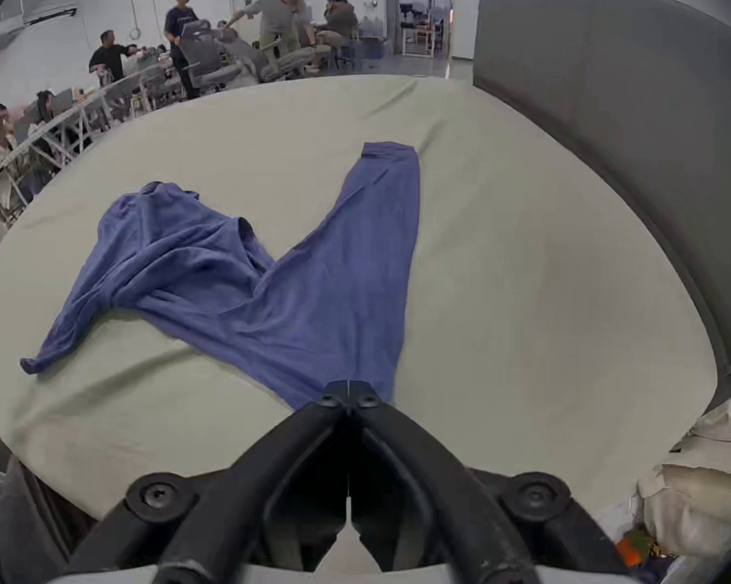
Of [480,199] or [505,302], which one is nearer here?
[505,302]

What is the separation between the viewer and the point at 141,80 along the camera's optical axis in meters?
1.430

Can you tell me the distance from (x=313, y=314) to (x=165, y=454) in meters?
0.196

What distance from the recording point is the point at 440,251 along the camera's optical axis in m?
0.312

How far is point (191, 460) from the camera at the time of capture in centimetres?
17.2

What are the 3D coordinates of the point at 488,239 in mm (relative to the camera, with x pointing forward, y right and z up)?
(326, 160, 64)

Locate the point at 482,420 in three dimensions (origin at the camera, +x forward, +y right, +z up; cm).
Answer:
(20.3, 9.9, -10.9)

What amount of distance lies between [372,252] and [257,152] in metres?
0.366

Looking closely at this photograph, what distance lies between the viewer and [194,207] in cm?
32.6

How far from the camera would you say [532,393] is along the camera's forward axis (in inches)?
8.38

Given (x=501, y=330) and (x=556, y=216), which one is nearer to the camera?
(x=501, y=330)

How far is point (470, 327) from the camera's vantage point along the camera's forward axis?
254 mm

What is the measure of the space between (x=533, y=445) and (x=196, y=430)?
0.944 feet

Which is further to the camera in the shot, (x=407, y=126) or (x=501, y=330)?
(x=407, y=126)

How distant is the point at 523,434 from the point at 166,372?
0.333m

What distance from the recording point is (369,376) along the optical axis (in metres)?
0.225

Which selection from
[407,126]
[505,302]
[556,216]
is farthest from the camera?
[407,126]

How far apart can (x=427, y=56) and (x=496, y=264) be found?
24.146 ft

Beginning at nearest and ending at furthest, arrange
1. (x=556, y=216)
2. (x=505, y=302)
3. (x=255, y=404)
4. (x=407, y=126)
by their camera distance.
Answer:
(x=255, y=404) < (x=505, y=302) < (x=556, y=216) < (x=407, y=126)

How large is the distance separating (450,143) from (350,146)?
21.1 centimetres

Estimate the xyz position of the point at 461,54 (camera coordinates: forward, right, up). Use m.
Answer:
(4.784, 2.543, 5.790)

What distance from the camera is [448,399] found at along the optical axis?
21.5cm

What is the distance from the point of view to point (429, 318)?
0.856 feet
